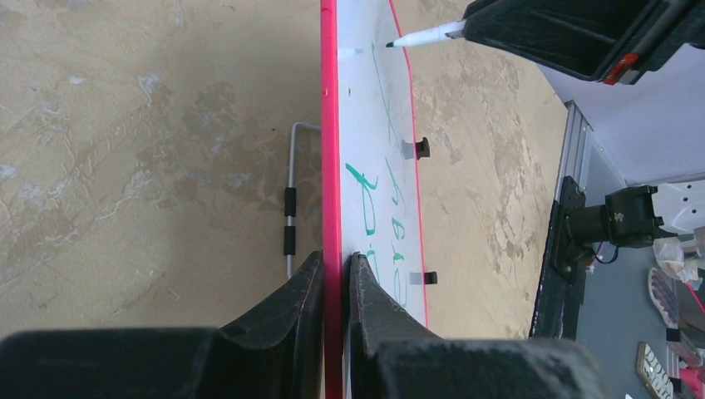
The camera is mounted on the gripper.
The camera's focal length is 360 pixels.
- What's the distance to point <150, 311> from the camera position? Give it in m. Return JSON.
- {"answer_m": 0.251}
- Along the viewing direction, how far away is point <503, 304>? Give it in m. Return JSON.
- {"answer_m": 0.499}
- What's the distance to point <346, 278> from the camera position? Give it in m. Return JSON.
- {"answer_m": 0.128}
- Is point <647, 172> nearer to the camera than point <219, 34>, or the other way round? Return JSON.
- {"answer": "point <219, 34>"}
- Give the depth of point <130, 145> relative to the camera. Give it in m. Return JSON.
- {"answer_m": 0.263}
